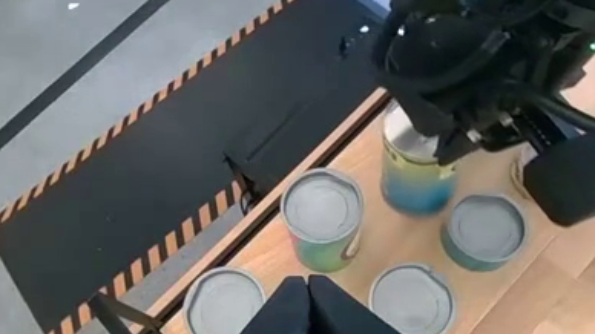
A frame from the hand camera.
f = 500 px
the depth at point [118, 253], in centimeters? 142.2cm.
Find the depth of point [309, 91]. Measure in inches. 41.4in.
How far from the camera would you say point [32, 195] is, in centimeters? 154.2cm.
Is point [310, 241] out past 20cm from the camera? Yes.
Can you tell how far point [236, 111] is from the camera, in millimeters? 1616mm.
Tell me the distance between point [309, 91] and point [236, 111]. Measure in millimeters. 607mm.
